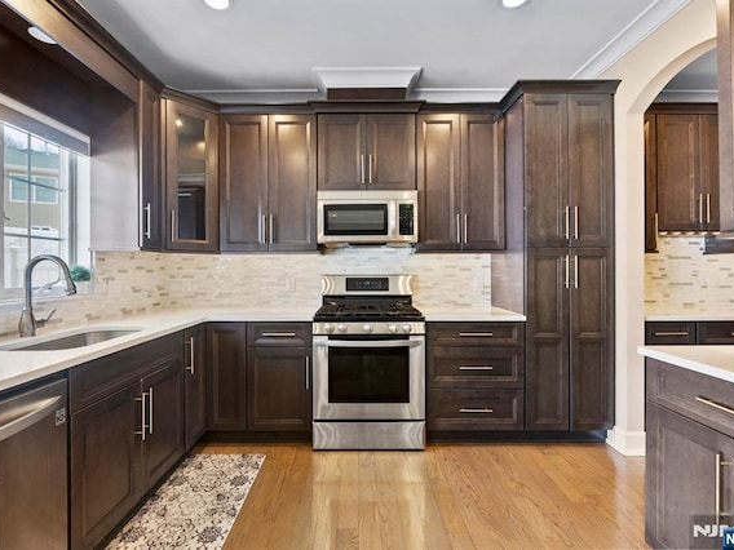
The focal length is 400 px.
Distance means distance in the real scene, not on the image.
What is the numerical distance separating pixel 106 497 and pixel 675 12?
3821 millimetres

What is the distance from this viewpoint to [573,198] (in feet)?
9.19

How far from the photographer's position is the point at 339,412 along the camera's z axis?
2.76 metres

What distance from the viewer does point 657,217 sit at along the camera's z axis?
3135 millimetres

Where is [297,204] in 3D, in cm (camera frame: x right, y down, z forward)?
(-55, -56, 315)

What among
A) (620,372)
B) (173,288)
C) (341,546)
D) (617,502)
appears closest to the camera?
(341,546)

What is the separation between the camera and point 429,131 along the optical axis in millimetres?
3159

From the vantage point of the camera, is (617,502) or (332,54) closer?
(617,502)

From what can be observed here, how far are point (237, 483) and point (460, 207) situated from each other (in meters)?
2.44

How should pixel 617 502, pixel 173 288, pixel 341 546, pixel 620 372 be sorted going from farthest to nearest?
pixel 173 288 → pixel 620 372 → pixel 617 502 → pixel 341 546

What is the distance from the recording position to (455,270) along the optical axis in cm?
345

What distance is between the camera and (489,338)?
2839mm

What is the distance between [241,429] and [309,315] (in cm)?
93

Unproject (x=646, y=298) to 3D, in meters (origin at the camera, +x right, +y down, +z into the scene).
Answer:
(2.33, 0.20, 3.40)

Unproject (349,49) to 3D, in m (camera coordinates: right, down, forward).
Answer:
(-0.12, -1.54, 2.74)

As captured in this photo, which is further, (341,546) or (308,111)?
(308,111)

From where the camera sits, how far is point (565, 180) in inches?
110

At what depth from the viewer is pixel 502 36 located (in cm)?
262

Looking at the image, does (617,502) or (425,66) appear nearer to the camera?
(617,502)

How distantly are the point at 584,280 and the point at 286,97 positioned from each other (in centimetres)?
272

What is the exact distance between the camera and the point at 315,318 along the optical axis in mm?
2787

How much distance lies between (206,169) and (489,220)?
221cm

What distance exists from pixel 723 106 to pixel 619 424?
213 centimetres
